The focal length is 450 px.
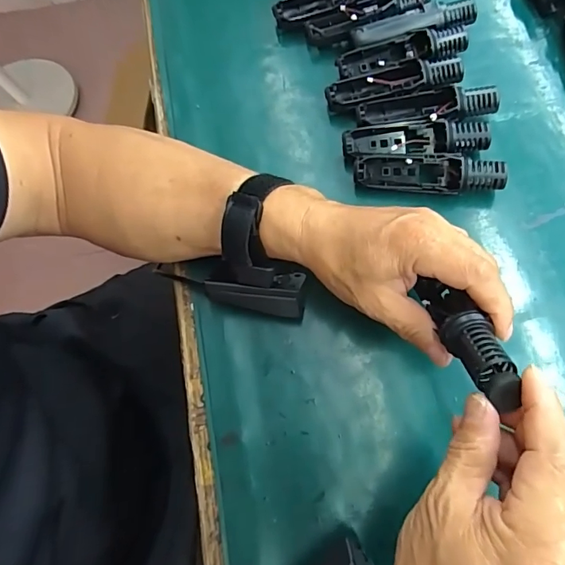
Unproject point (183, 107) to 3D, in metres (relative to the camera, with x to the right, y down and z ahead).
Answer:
(-0.087, -0.162, 0.425)

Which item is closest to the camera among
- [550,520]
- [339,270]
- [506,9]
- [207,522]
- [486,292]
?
[550,520]

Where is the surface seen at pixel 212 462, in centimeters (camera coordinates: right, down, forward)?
(-4.5, 12.4, 32.6)

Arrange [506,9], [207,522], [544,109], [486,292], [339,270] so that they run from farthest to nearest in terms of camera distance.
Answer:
[506,9]
[544,109]
[207,522]
[339,270]
[486,292]

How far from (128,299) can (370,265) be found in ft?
1.280

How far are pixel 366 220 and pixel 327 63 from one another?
23.3 centimetres

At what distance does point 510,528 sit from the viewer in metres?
0.180

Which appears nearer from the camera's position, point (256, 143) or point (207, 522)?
point (207, 522)

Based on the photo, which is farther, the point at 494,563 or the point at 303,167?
the point at 303,167

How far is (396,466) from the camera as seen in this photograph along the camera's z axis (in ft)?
0.988

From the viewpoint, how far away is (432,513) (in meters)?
0.206

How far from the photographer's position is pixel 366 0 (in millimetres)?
414

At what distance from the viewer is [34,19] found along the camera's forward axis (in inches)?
61.28

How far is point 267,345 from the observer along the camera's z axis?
0.343 meters

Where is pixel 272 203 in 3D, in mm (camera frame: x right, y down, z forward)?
(-4, -52, 296)

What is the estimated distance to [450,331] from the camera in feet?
0.812

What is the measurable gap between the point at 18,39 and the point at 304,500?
1799 millimetres

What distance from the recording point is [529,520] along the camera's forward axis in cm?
17.6

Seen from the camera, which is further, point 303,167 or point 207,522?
point 303,167

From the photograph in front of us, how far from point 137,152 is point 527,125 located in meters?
0.326

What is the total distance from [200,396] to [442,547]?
7.77 inches

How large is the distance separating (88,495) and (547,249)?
434 millimetres

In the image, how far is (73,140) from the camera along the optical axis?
0.335 metres
